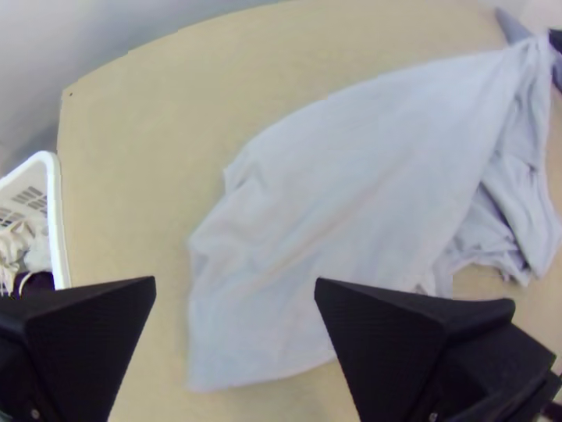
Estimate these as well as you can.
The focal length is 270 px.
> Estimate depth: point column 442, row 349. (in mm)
Roughly 45 mm from the viewpoint.
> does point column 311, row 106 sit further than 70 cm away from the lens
no
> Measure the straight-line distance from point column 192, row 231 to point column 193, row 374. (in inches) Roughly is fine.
Roughly 6 in.
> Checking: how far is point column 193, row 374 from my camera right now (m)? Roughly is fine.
About 0.22 m.
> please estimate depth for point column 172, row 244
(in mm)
Somewhere near 254 mm.
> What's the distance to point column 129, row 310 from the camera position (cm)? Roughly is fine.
Approximately 7 cm.
